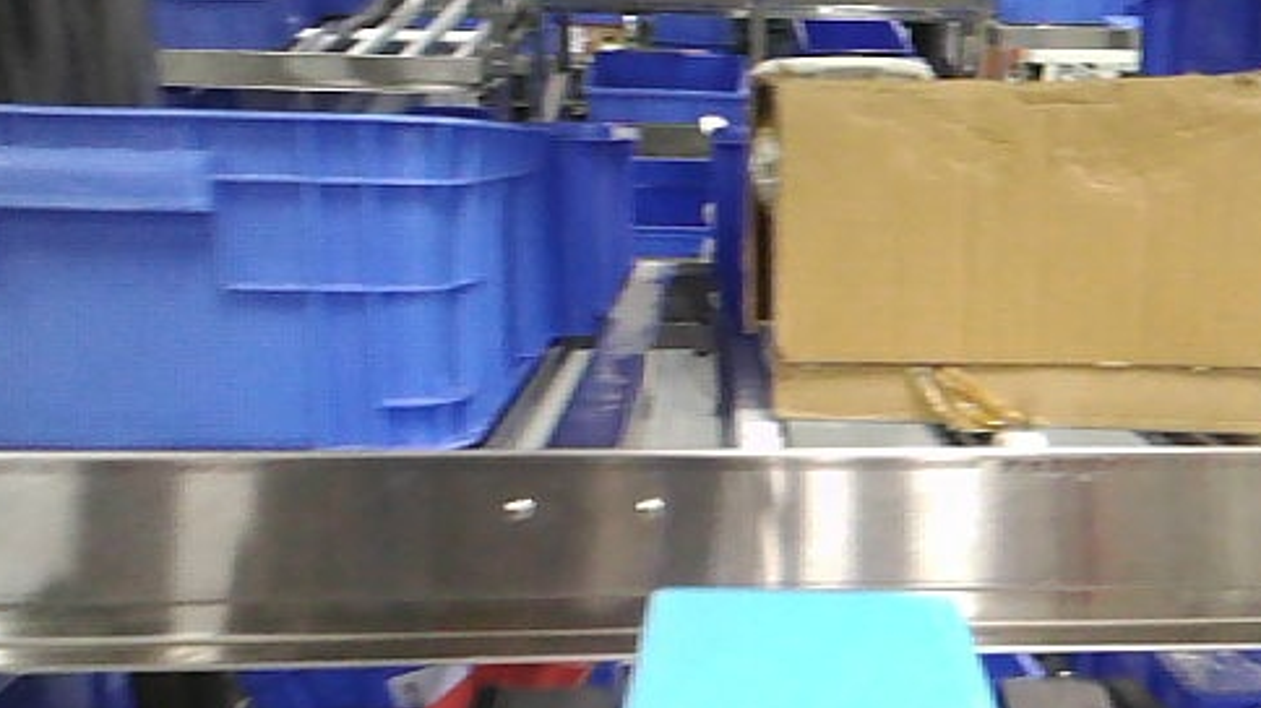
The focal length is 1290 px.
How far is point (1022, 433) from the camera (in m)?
0.706
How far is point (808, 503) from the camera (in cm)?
60.4
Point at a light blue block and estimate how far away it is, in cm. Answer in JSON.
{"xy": [814, 691], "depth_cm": 9.9}
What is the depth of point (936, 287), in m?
0.718
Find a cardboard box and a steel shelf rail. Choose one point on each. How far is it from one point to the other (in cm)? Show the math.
Cardboard box: at (1048, 238), depth ≈ 71.1 cm
Steel shelf rail: at (801, 534), depth ≈ 60.6 cm
Gap across the image ≈ 20.7 cm
Depth gap = 71.1 - 60.6 = 10.5 cm
Distance = √(gap across the image² + depth gap²) = √(20.7² + 10.5²) = 23.2 cm
